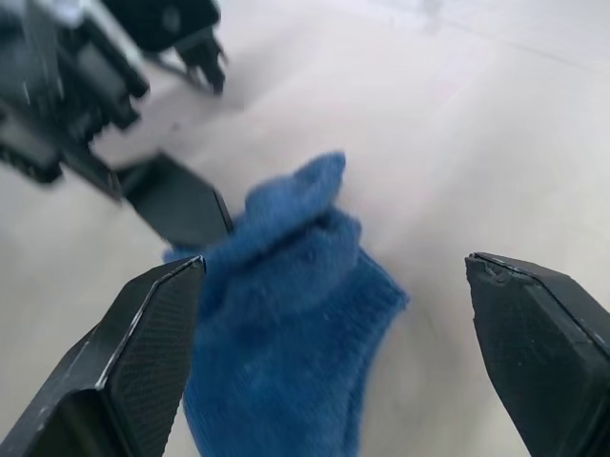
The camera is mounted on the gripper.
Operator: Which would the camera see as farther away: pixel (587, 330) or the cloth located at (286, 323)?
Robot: the cloth located at (286, 323)
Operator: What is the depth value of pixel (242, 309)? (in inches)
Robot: 5.1 inches
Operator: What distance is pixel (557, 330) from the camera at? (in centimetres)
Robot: 6.3 centimetres
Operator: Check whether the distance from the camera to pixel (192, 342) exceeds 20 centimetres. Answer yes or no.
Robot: no
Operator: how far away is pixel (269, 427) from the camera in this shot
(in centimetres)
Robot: 13.1 centimetres
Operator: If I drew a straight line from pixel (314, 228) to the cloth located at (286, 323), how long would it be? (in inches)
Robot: 1.5 inches
